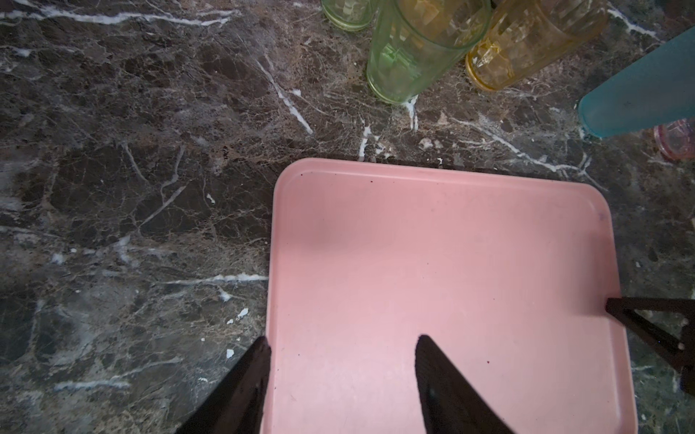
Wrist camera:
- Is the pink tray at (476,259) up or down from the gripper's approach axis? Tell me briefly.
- The gripper should go down.
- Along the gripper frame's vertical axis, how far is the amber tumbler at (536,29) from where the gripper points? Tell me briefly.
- Go 4.8 inches up.
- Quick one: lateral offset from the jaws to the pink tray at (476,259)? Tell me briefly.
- Should be 5.7 inches right.
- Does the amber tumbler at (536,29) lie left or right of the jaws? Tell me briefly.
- The answer is right.
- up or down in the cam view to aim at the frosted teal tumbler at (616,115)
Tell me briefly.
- Up, in the image.
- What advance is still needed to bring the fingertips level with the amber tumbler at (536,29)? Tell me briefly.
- The amber tumbler at (536,29) is 7.3 inches ahead.
